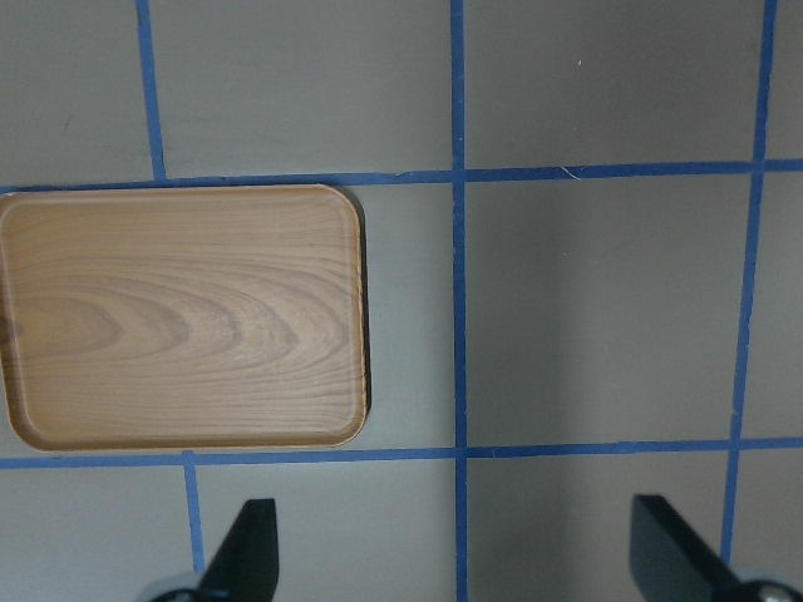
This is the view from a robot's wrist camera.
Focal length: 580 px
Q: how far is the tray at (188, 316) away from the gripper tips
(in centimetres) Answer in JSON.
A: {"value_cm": 38.8}
